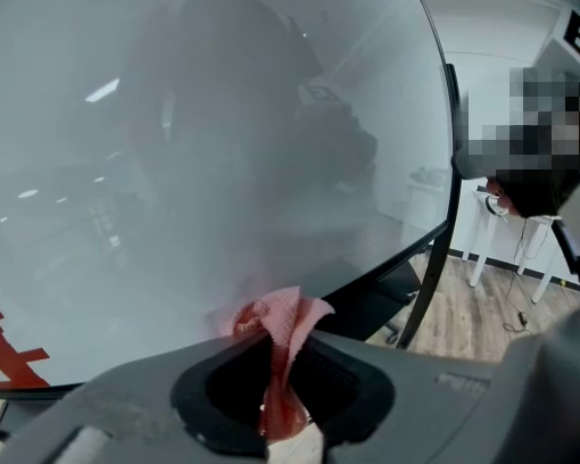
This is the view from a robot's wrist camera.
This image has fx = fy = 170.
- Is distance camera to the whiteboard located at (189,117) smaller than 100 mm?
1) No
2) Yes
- 2) Yes
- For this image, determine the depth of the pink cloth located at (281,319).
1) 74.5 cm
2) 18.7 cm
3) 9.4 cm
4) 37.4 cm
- 3) 9.4 cm
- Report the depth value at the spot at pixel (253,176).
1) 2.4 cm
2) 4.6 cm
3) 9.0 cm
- 3) 9.0 cm
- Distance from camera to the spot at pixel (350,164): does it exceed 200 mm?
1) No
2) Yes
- 1) No
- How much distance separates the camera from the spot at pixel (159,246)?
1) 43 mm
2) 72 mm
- 2) 72 mm
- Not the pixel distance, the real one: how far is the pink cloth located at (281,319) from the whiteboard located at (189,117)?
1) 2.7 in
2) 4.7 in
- 2) 4.7 in
